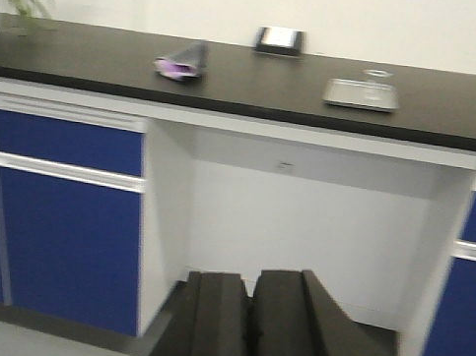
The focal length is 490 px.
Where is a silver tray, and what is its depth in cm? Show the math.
Location: (350, 93)
Edges: (325, 90), (396, 99)
Apparent size = sqrt((396 - 325)**2 + (99 - 90)**2) = 72 px
Actual size ~ 15.9 cm
Distance = focal length * actual size / apparent size = 490 * 15.9 / 72 = 108.2 cm
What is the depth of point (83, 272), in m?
1.275
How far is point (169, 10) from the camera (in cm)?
170.4
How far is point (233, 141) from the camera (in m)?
1.425
